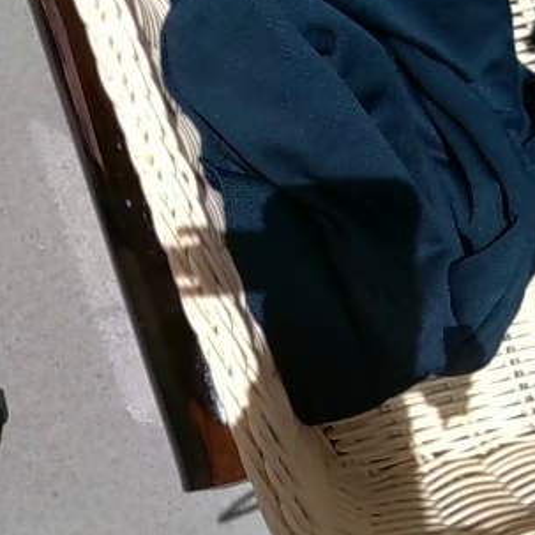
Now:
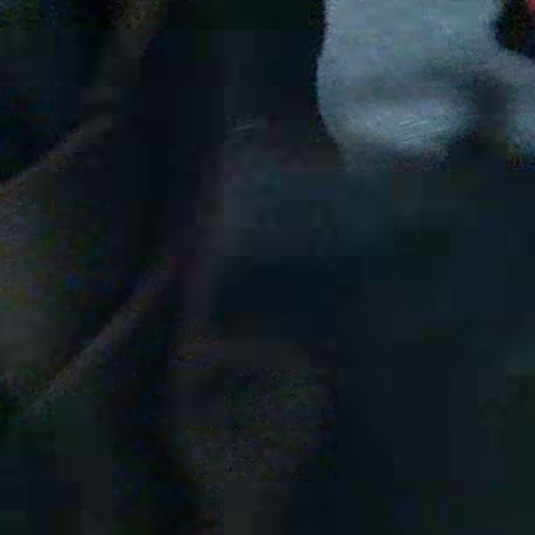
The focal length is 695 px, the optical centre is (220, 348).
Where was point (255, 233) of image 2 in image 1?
out of view
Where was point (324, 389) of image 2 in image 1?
out of view
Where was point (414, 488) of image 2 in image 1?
out of view
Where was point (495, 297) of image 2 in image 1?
out of view
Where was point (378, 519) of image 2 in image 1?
out of view
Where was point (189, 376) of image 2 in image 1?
out of view
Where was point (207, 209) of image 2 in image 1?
out of view
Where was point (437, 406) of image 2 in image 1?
out of view
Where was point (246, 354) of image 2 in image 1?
out of view
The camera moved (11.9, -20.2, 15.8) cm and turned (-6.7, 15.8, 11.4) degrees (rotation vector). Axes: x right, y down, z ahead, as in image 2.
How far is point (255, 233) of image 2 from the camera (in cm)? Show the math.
Match in image 1: out of view, so can't triangulate
Estimated depth ≈ 9.4 cm
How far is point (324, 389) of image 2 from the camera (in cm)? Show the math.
Match in image 1: out of view, so can't triangulate
Estimated depth ≈ 9.7 cm
